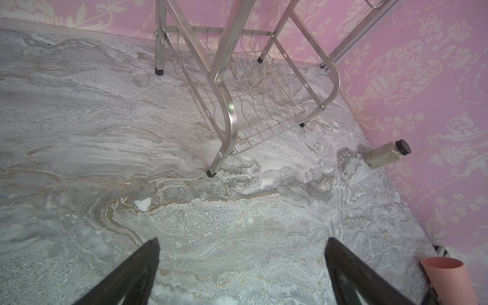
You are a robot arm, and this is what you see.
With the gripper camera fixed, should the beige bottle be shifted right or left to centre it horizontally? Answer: left
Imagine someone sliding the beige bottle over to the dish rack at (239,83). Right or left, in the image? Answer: left
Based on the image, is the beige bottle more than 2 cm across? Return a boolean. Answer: true
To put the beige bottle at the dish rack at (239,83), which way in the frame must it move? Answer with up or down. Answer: up
